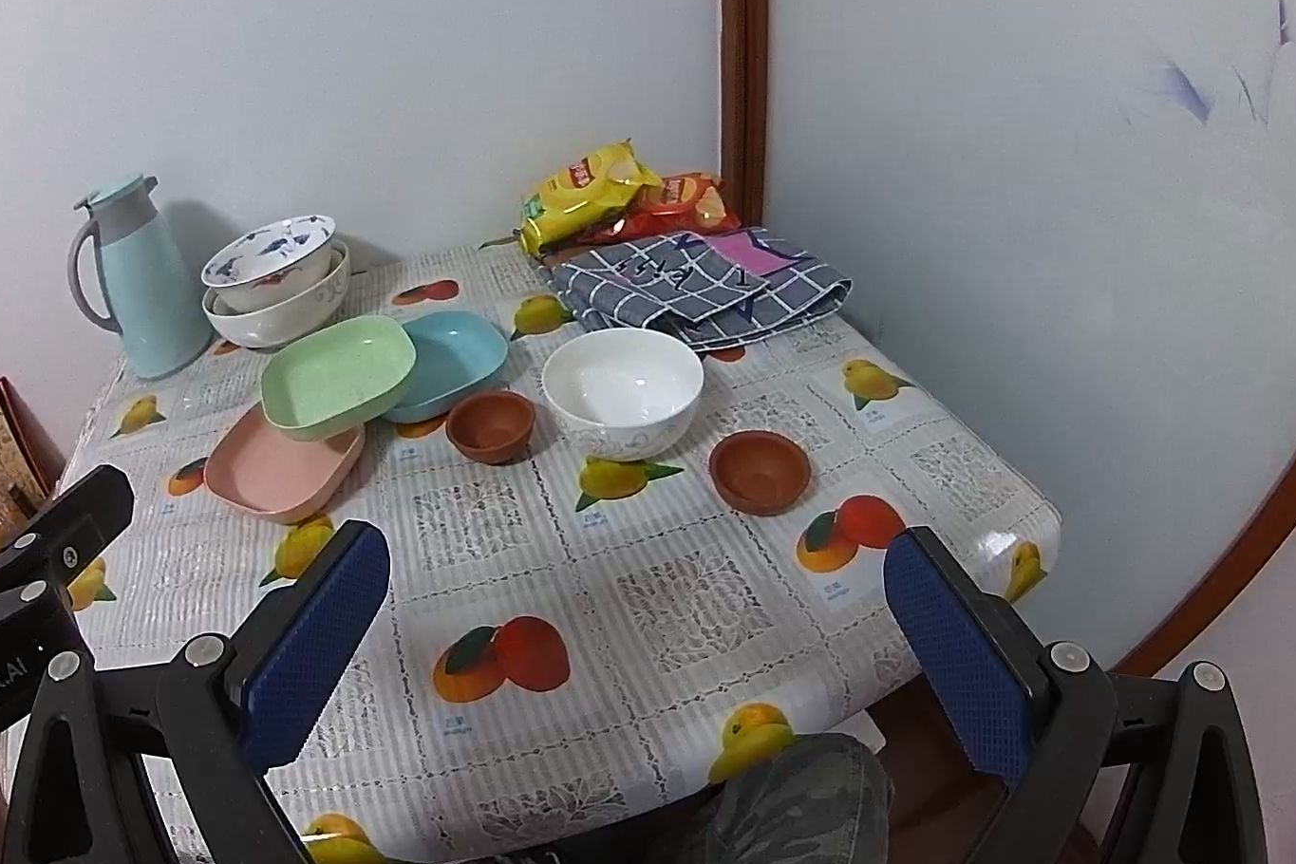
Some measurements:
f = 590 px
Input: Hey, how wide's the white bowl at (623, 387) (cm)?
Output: 11.7 cm.
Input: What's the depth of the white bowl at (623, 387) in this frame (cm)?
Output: 47.7 cm.
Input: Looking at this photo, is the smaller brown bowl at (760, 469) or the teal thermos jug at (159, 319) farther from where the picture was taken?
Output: The teal thermos jug.
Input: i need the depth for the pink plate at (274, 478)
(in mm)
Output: 418 mm.
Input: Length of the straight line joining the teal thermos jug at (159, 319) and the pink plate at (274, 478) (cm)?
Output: 31.4 cm.
